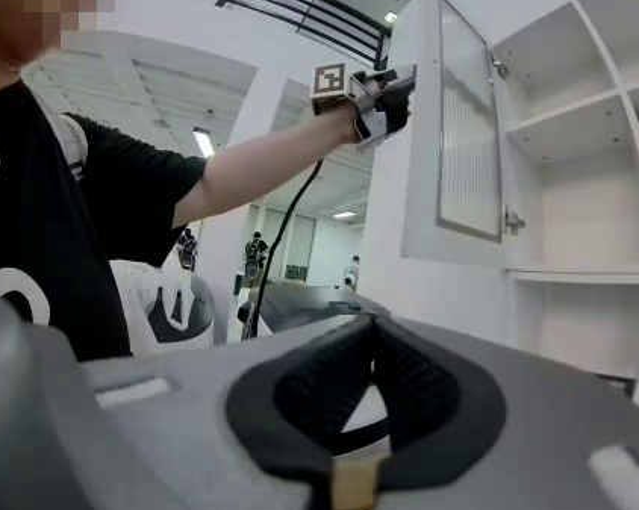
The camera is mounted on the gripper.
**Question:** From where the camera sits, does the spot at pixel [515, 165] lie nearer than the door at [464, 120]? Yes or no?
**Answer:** no

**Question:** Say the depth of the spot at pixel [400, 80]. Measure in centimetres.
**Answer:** 27.6

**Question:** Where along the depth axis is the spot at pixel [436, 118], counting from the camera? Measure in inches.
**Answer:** 11.5

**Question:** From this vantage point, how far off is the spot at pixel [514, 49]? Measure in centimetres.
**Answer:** 31.7

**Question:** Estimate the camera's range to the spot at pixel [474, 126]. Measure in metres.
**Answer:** 0.327

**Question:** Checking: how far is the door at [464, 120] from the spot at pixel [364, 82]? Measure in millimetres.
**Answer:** 205

